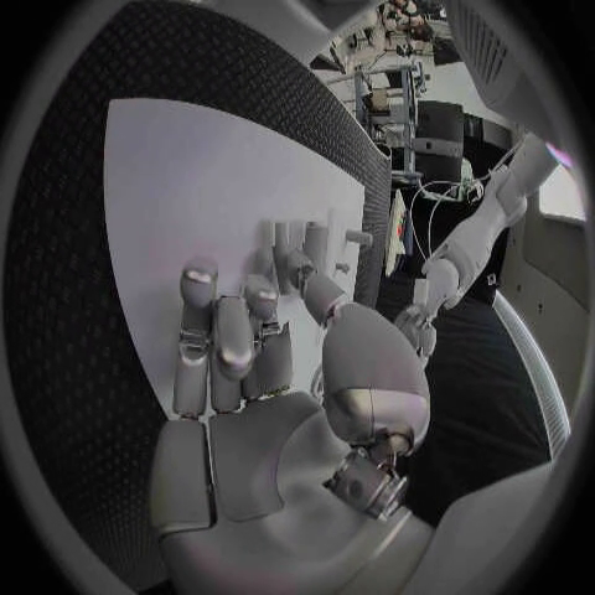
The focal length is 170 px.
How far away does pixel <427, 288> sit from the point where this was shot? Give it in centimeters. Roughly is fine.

I'd say 31 cm.

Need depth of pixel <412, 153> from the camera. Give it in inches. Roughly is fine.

Looks like 31 in.

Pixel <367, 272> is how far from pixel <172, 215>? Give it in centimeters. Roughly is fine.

~45 cm

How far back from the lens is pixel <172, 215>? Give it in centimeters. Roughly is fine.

8 cm from the camera.

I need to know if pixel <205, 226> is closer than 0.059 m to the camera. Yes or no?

no

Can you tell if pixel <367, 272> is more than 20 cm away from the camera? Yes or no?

yes

